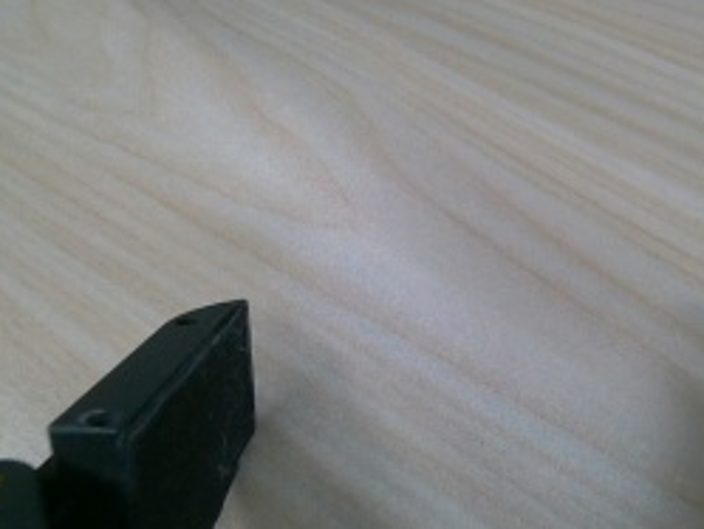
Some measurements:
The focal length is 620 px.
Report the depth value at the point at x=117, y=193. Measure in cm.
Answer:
13.7 cm
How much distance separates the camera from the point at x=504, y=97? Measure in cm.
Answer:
14.0 cm
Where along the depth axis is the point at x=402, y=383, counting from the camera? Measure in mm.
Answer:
108 mm
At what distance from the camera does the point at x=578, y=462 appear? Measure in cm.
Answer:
9.7 cm
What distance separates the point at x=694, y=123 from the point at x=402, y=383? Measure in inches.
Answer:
3.5 in
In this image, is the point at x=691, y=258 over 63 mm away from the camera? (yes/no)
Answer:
Yes
